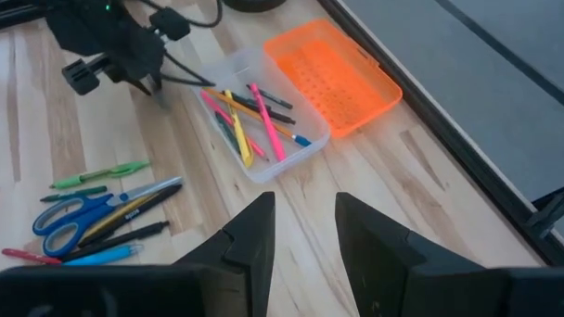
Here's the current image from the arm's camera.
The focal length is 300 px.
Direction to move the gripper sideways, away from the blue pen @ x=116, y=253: right.
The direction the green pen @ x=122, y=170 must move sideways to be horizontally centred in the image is right.
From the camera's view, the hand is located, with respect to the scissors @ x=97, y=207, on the right.
